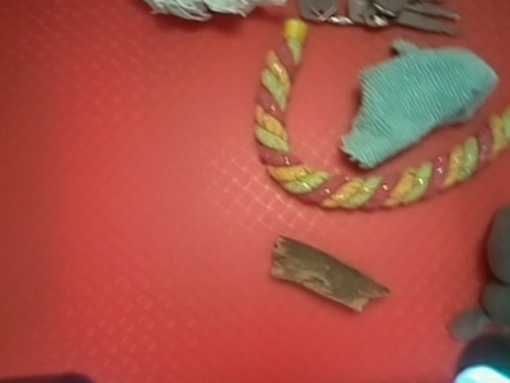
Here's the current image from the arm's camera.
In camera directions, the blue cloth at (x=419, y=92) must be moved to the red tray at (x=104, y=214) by 7.0 inches left, 2.5 inches down and 0.9 inches forward.
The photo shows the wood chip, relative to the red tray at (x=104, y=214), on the right.
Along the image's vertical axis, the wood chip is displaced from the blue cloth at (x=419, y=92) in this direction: down.
